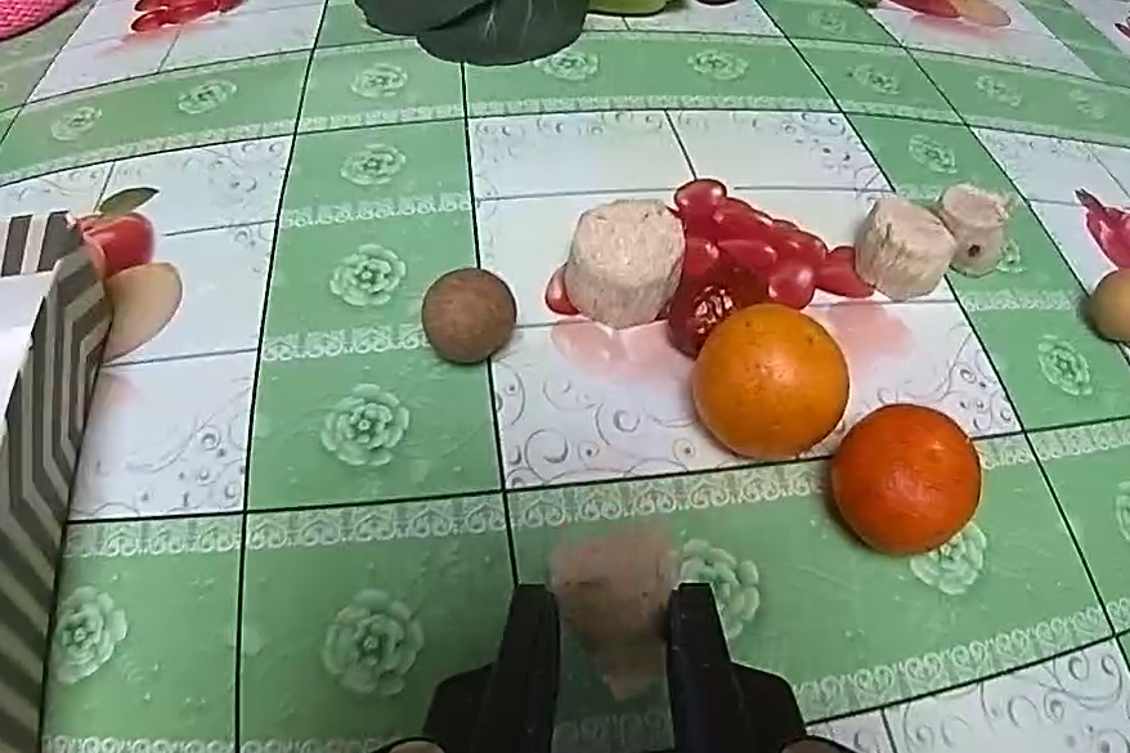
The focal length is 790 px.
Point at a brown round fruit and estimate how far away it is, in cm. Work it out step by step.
Position in the image: (469, 317)
Edge pixels: (469, 268), (469, 364)
Size in pixels = 364 - 268 = 96 px
Actual size ≈ 2.2 cm
Distance = focal length × actual size / size in pixels = 790 × 2.2 / 96 = 18.1 cm
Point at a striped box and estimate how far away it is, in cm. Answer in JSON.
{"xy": [18, 411], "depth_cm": 12.9}
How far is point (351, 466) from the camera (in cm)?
16.9
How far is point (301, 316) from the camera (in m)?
0.194
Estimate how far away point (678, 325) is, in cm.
19.2
